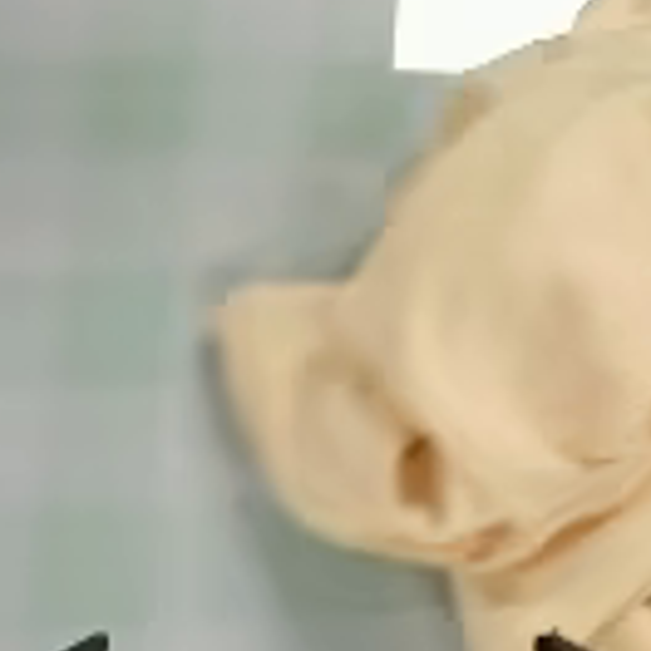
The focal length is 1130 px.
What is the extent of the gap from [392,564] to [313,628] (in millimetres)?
34

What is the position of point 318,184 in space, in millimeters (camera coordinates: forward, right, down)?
(416, -3, -50)

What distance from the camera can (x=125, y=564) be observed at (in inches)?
14.59

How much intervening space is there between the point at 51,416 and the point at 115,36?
0.478 ft

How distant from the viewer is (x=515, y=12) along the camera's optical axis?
0.43m

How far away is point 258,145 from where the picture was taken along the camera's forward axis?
1.376 feet

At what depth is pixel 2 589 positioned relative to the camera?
36.6cm

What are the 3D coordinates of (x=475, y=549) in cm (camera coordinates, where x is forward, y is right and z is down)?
(33.7, 4.6, 6.8)

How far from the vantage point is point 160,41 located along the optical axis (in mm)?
431

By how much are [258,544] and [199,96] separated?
0.17 m

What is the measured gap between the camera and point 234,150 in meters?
0.42

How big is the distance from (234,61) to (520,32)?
0.10 meters

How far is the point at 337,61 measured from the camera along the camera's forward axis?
43.2 centimetres

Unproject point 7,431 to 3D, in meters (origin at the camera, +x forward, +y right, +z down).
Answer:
(0.381, -0.108, 0.036)

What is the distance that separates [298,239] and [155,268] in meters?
0.05

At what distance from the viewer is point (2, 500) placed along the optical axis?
14.72 inches

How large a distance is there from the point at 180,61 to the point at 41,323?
11.1 cm

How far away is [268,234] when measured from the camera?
0.41 m
